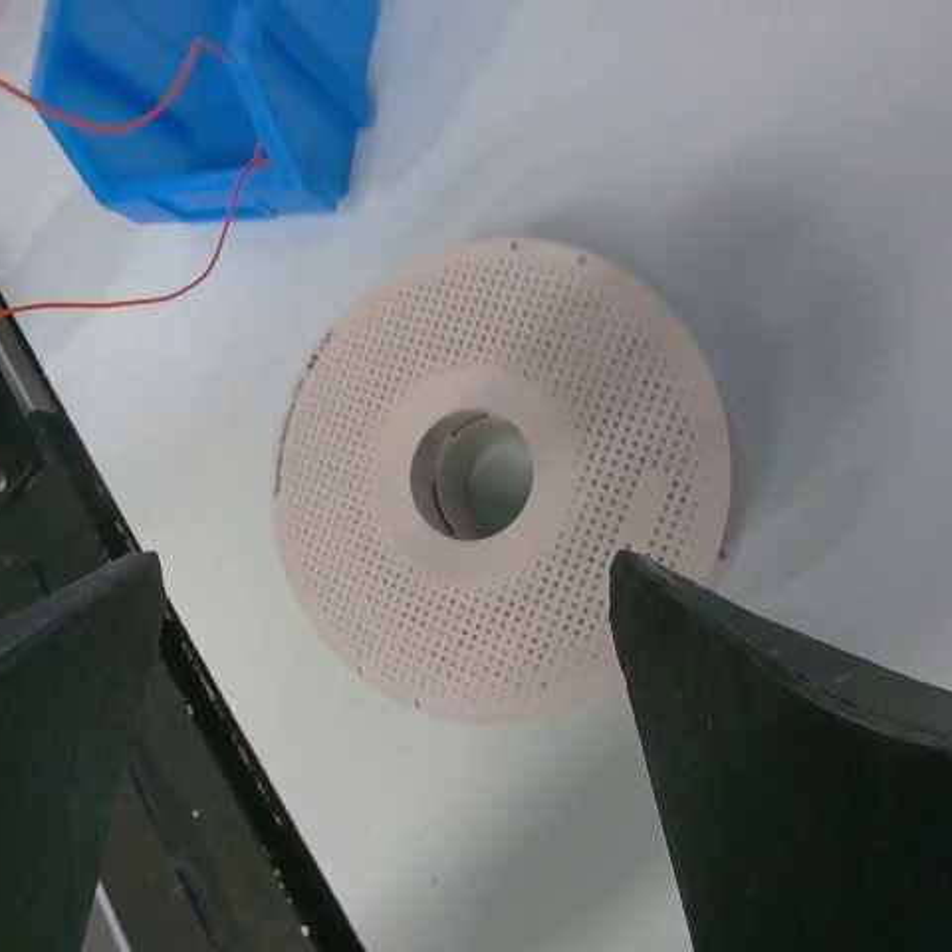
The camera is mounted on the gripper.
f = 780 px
How big is the sideways gap from the hand to the spool at pixel (x=514, y=397), and which way in cm? Use signs: + is right.
5.1

How big is the sideways gap from the hand to the blue bin at pixel (x=290, y=84), and which way in cm? Use signs: + is right.
-4.7

how far ahead of the gripper tips is the spool at pixel (x=514, y=397) along its axis
(in cm)
14.1

Depth to the blue bin at pixel (x=290, y=84), please. (in cm)
37.7

